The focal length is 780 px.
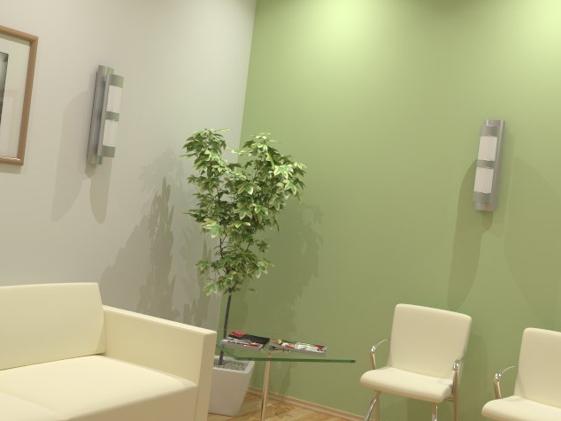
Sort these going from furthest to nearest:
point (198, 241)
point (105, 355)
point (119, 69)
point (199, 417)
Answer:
point (198, 241), point (119, 69), point (105, 355), point (199, 417)

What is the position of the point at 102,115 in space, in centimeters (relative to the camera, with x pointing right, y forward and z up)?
(-104, 454, 55)

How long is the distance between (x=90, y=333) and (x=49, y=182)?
879mm

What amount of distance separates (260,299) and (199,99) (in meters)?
1.54

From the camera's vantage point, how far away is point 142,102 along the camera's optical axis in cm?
497

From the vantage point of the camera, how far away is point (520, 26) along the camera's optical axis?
4978 mm

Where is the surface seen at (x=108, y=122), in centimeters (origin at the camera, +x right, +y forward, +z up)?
(-100, 454, 51)

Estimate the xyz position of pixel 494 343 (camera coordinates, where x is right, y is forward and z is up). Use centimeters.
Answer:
(134, 498, -84)

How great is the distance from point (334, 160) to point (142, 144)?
140 centimetres

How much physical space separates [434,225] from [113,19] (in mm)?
2434

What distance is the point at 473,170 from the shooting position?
16.7ft

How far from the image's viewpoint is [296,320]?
5686 mm

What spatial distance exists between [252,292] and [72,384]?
7.98ft

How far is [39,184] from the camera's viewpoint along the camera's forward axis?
14.1 ft

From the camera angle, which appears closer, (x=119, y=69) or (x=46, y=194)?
(x=46, y=194)

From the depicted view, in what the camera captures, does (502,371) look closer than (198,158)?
Yes

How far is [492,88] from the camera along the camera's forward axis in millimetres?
5051

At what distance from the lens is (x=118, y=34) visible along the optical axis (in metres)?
4.71

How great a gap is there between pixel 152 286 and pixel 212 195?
30.1 inches

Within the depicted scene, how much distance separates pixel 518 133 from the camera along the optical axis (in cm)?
496

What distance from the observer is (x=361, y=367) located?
5.43 metres

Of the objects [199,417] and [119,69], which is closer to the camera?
[199,417]

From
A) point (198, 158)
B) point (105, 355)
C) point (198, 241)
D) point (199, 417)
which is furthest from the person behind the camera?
point (198, 241)
